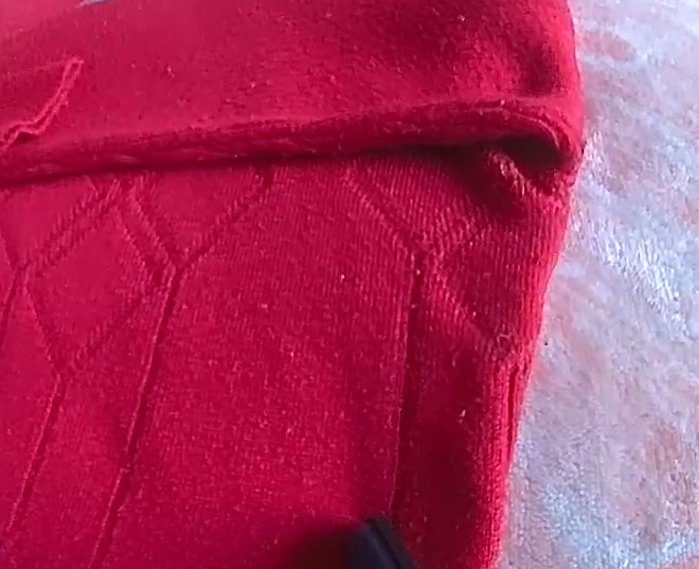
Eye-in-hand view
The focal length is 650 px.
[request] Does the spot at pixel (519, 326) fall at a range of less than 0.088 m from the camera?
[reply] No.
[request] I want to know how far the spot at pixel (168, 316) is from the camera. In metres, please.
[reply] Roughly 0.149 m.
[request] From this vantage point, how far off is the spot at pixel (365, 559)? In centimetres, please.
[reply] Roughly 10.0 cm.
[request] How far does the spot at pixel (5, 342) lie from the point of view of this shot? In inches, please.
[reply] Roughly 6.0 in.
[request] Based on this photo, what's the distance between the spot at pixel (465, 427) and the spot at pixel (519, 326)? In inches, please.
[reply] Roughly 1.0 in.
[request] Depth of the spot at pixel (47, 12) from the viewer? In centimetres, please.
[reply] Roughly 27.0 cm.
